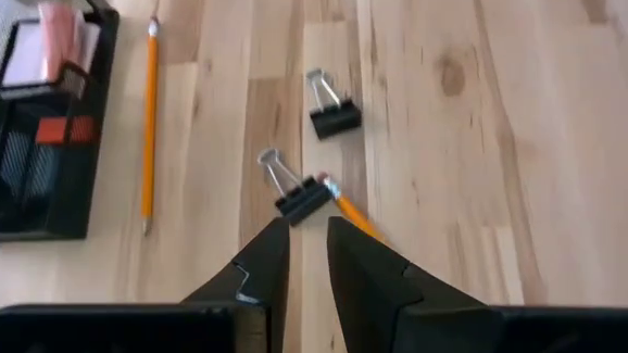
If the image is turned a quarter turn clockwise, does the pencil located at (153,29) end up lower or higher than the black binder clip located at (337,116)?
higher
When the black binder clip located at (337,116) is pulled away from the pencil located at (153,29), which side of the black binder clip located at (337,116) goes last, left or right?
left
